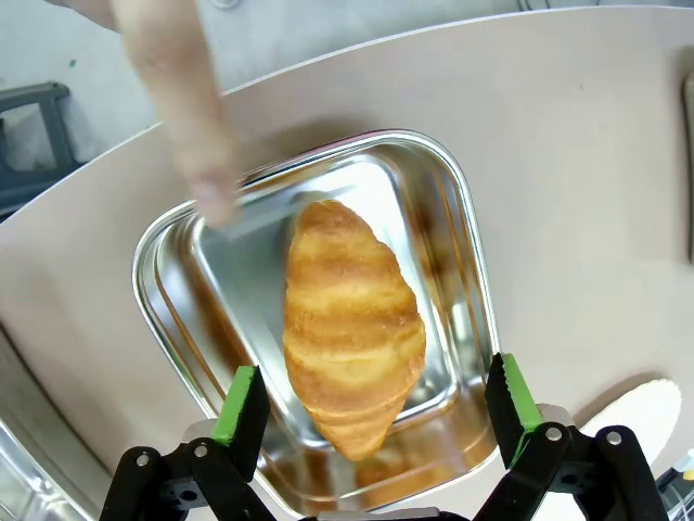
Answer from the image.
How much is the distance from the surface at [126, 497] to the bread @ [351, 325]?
About 3.9 in.
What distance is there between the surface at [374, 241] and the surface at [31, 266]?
About 7.3 in.
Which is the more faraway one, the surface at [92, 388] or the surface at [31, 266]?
The surface at [92, 388].
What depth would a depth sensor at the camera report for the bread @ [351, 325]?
About 5.8 in.
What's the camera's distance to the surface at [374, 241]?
About 6.1 in.
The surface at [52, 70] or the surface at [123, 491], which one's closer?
The surface at [123, 491].
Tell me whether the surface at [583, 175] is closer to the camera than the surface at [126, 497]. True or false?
False.
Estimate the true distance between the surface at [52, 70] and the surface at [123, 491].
About 51.2 in.
